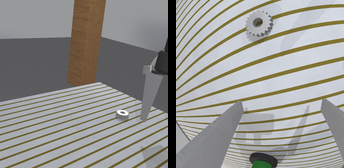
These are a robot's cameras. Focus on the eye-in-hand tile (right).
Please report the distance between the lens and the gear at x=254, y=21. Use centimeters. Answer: About 11.6 cm
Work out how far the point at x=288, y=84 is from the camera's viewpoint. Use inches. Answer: About 5.6 in
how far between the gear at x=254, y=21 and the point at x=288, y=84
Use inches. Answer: About 4.2 in
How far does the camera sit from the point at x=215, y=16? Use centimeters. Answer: About 14.0 cm
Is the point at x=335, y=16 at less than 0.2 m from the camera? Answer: Yep
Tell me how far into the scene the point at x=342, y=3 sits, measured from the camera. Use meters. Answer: About 0.069 m
